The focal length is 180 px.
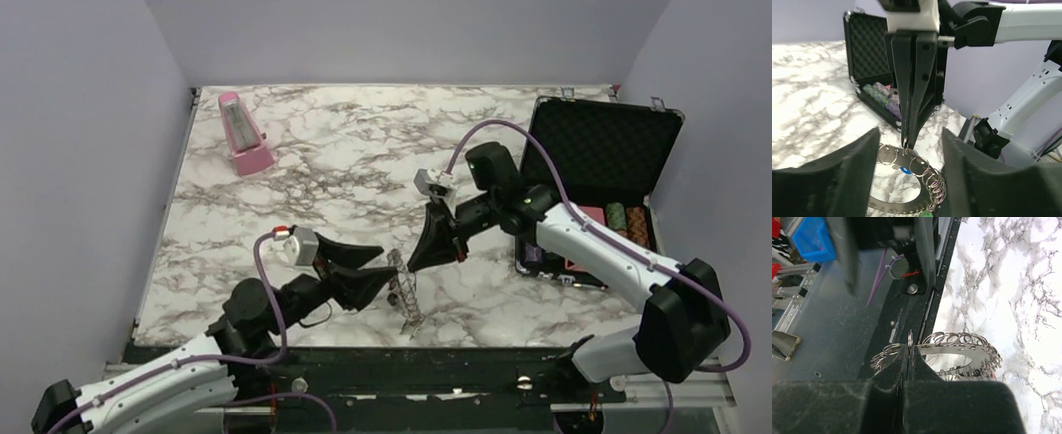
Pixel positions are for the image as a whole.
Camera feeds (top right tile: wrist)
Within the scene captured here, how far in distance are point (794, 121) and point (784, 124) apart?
0.020 m

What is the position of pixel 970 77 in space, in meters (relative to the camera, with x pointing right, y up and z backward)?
(0.218, 0.141, -0.744)

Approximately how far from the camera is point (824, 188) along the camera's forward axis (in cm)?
6.2

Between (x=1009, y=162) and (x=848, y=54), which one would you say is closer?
(x=848, y=54)

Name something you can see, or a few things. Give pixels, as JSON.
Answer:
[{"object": "flat grey toothed metal keyring", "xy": [899, 207]}]

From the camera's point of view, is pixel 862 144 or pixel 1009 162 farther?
pixel 1009 162

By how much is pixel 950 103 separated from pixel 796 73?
60.7cm

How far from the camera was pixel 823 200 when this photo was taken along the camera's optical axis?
0.203 ft

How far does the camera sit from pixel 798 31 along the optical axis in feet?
2.231

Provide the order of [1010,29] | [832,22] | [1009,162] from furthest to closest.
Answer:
1. [832,22]
2. [1009,162]
3. [1010,29]

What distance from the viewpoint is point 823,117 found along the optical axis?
1.495ft

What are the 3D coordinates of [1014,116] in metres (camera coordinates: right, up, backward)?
(0.224, -0.013, -0.411)

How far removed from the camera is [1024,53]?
0.625 meters

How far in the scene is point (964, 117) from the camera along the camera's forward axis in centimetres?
82.6

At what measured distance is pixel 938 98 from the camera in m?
0.247

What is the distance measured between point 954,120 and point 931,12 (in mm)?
560

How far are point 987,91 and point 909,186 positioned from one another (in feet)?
1.715

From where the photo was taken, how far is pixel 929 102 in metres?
0.241
